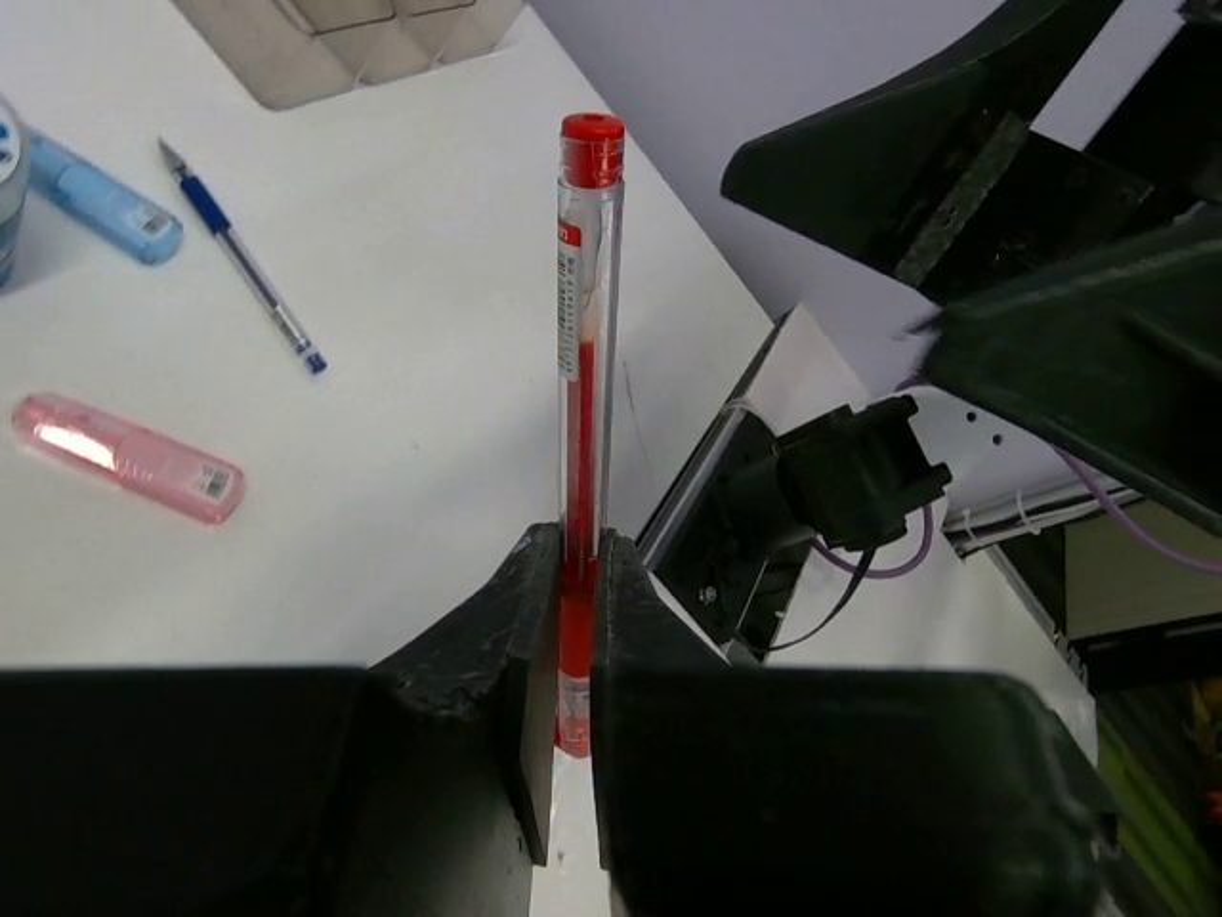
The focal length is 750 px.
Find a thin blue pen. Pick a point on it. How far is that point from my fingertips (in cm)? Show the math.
Where the fingertips would meet: at (580, 549), depth ~ 14.9 cm
Thin blue pen: at (210, 211), depth ~ 36.9 cm
Forward = object depth - fingertip depth = 36.9 - 14.9 = 22.0 cm
Right of the fingertips ~ -19.2 cm
Down from the fingertips ~ -14.3 cm
Total distance = sqrt(forward**2 + right**2 + down**2) = sqrt(22.0**2 + (-19.2)**2 + (-14.3)**2) = 32.5 cm
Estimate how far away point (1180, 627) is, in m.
2.974
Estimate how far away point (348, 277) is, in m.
0.416
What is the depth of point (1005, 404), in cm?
12.2
